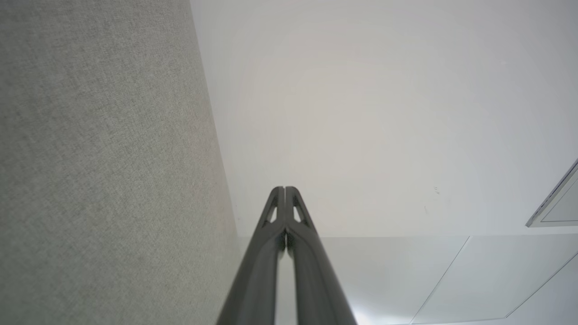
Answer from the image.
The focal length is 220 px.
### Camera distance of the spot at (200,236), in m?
It's about 0.320 metres away.

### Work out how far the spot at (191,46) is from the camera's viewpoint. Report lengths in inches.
Around 12.5 inches.

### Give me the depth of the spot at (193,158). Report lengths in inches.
I'd say 11.8 inches.

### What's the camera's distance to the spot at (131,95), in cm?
The spot at (131,95) sits about 18.9 centimetres away.

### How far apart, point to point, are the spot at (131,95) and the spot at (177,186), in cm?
Straight line: 11.2 centimetres.

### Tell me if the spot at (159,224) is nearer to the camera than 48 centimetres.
Yep

